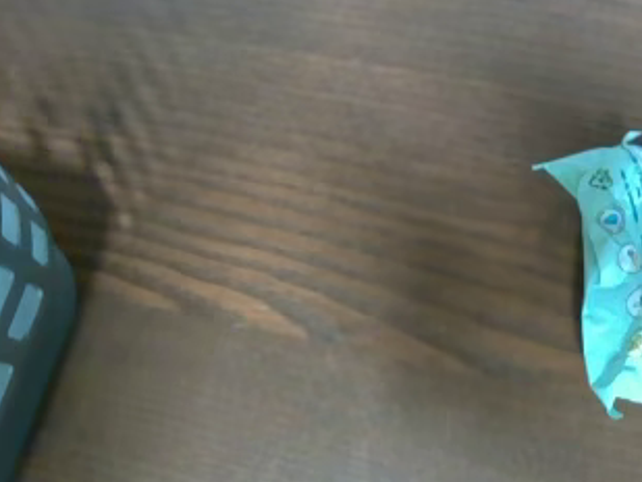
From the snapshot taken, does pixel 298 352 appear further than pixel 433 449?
Yes

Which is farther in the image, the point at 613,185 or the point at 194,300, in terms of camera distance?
the point at 194,300

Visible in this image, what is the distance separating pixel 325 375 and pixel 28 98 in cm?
21.9

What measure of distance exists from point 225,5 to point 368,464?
9.76 inches

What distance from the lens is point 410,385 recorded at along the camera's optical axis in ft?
0.929

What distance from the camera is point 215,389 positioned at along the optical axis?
0.299 m

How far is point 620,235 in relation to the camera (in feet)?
0.843

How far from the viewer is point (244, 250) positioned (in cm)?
32.0

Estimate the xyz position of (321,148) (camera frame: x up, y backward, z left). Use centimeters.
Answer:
(4.4, -33.2, -0.1)

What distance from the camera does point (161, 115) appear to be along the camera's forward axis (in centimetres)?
35.5

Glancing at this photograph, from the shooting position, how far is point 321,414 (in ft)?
0.938

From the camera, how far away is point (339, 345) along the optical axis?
0.295m

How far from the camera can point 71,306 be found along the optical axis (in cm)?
31.2

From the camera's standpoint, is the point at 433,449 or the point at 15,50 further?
the point at 15,50

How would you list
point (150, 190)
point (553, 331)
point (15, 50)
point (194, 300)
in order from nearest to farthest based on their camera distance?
point (553, 331)
point (194, 300)
point (150, 190)
point (15, 50)

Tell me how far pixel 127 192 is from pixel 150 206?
1.5cm

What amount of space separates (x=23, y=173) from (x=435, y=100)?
209mm

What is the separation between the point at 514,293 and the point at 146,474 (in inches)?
6.98

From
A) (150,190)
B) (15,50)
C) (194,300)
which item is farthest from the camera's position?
(15,50)

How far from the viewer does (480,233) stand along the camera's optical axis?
0.990 ft

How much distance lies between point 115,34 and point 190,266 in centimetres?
14.2

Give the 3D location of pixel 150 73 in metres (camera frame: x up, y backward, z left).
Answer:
(0.086, -0.366, 0.087)

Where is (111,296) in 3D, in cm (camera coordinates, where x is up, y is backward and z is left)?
(-2.6, -32.4, 9.7)
